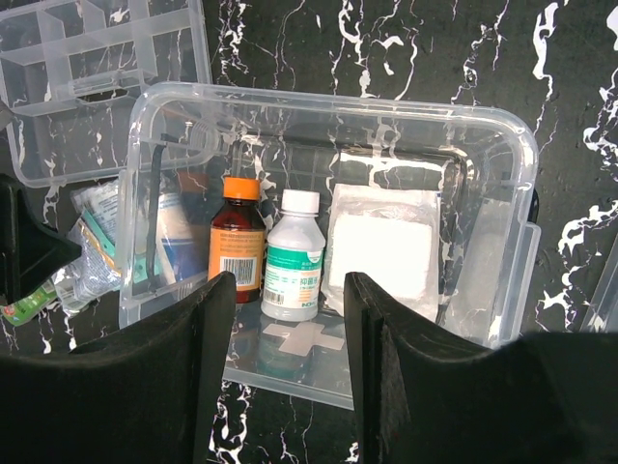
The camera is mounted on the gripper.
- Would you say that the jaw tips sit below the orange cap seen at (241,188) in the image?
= Yes
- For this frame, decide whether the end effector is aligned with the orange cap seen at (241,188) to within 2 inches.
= No
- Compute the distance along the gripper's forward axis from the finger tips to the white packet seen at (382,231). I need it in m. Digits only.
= 0.10
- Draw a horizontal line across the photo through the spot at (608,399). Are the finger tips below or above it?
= Above
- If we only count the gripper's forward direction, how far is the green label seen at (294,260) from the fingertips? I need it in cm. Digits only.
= 8
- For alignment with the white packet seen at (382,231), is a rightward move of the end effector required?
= Yes
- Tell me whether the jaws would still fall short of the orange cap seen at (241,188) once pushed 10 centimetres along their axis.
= Yes
